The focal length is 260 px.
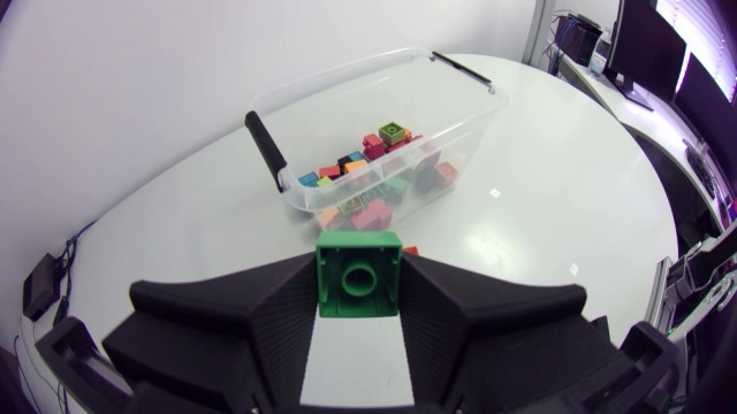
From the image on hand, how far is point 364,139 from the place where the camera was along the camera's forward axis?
16.26 inches

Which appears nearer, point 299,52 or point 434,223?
point 434,223

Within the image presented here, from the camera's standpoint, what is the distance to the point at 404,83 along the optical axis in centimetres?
39.6

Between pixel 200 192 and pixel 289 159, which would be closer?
pixel 289 159

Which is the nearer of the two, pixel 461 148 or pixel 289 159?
pixel 461 148

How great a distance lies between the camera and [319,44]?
53.9 centimetres

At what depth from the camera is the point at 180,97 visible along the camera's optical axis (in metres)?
0.42

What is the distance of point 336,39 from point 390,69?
0.28 metres

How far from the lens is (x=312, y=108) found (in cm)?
33.7

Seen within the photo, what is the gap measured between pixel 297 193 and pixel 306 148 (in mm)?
189

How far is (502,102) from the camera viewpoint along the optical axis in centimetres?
26.0

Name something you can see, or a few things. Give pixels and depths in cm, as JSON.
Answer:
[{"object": "green brick", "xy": [359, 273], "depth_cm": 10.1}, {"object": "black handle", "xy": [266, 147], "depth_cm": 22.1}]

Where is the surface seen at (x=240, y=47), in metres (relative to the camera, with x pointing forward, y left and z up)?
(0.434, 0.237, 0.283)

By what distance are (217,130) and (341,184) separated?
1.527 feet

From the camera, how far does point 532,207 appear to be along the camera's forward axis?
1.223 ft

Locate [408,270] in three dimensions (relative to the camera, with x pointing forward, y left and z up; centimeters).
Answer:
(8.3, -1.7, -2.8)

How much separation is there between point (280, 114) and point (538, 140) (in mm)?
529

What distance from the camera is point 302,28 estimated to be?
1.593 ft
